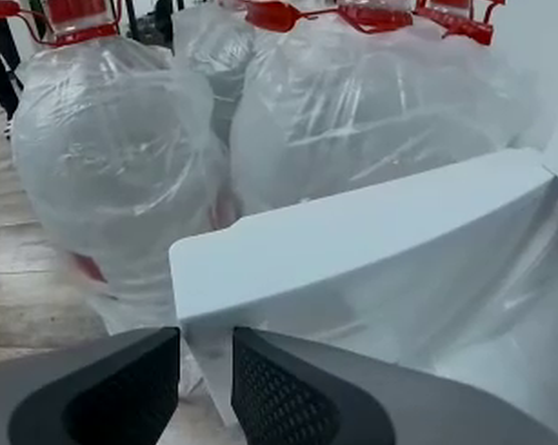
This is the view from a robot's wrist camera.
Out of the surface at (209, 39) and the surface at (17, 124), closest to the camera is the surface at (17, 124).
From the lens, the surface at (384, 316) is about 14 cm away.
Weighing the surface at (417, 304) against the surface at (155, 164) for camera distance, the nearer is the surface at (417, 304).
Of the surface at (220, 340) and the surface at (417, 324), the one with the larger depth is the surface at (417, 324).
